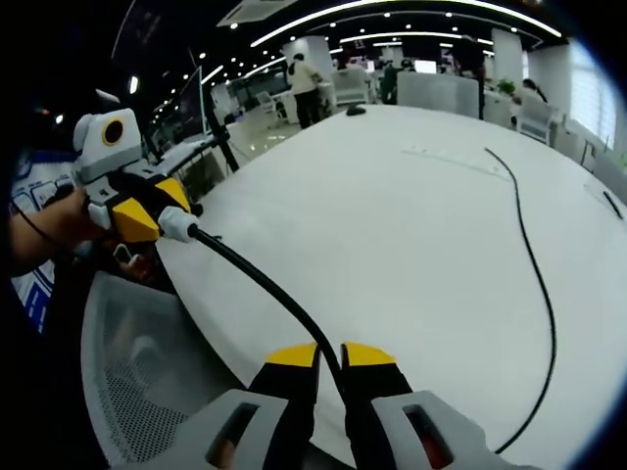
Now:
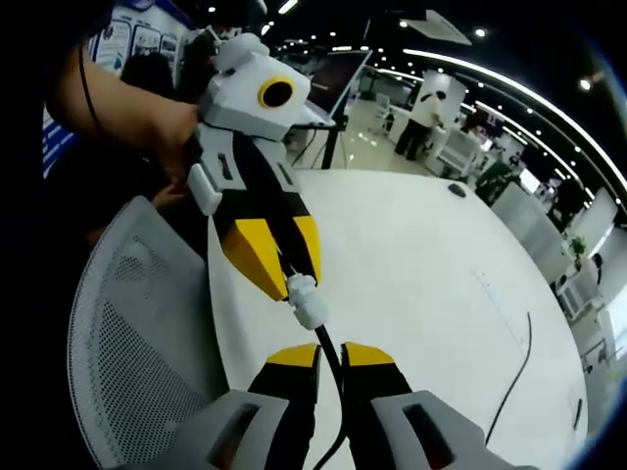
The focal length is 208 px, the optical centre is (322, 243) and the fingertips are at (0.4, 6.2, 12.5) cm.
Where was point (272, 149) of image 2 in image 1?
[136, 165]
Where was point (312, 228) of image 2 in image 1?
[175, 182]
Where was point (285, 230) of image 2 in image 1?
[148, 195]
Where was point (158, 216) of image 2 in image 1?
[122, 280]
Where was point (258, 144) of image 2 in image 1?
[125, 170]
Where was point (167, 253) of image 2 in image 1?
[142, 304]
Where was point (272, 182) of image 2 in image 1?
[137, 179]
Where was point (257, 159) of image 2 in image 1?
[124, 176]
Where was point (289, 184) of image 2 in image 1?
[150, 173]
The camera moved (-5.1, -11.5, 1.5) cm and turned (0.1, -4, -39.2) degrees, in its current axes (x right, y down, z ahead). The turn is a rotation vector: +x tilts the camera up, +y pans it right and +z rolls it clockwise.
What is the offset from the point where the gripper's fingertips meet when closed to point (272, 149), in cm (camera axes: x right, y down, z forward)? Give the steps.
Match in image 1: (136, 165)
Lens distortion: too large to triangulate
Depth by eye ≈ 15.1 cm
Right of the camera ≈ -4.0 cm
Down from the camera ≈ -7.6 cm
From the fingertips = (right, down, depth) − fingertips = (-4.0, -7.6, 15.1) − (0.4, 6.2, 12.5) = (-4.4, -13.8, 2.6) cm
Between the fingers? no
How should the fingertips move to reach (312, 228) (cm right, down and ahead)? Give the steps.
Match in image 1: (175, 182)
Lens distortion: too large to triangulate
Depth by eye ≈ 14.2 cm
Right of the camera = (x − centre x) × depth ÷ focal length = (312 − 322) × 14.2 ÷ 208 = -0.7 cm
Down from the camera = (y − centre y) × depth ÷ focal length = (228 − 243) × 14.2 ÷ 208 = -1.0 cm
From the fingertips = (right, down, depth) − fingertips = (-0.7, -1.0, 14.2) − (0.4, 6.2, 12.5) = (-1.1, -7.2, 1.7) cm
Between the fingers? no
